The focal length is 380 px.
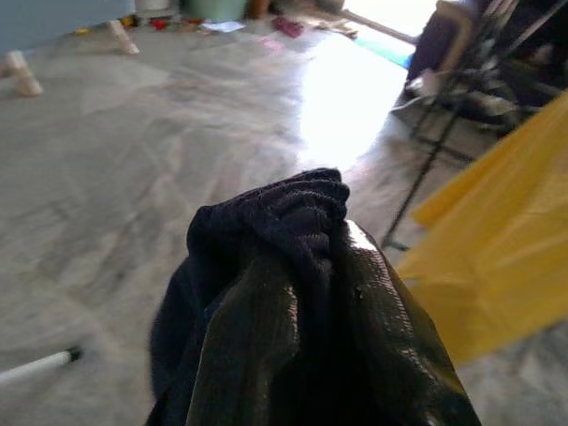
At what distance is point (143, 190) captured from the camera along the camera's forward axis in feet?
3.43

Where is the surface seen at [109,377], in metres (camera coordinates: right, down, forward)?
(-0.348, 0.328, 0.746)

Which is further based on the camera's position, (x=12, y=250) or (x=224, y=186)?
(x=224, y=186)

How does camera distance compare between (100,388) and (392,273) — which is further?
(100,388)

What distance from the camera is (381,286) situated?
2.50 inches

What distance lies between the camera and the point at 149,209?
1.00 m

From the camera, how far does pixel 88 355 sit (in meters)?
0.76

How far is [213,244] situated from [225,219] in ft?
0.03

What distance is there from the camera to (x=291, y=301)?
0.06 meters

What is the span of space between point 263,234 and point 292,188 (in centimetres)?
1.6

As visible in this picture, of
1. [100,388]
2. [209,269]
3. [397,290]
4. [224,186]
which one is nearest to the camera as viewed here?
[397,290]

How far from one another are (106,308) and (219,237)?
32.73 inches

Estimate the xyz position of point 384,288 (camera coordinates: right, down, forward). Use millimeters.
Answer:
(17, 13, 63)

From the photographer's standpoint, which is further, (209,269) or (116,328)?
(116,328)

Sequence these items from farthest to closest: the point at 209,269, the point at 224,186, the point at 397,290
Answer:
1. the point at 224,186
2. the point at 209,269
3. the point at 397,290

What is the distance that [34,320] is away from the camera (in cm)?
77.7

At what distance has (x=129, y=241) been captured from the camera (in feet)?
3.03

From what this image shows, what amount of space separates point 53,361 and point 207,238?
0.79 metres

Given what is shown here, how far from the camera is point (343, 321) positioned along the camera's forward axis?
2.49 inches

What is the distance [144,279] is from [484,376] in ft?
2.78

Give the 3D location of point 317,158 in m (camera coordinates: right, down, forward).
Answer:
(0.122, -0.197, 1.373)

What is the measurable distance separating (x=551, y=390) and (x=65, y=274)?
120.0 centimetres

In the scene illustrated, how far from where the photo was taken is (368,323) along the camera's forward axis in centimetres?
5.9
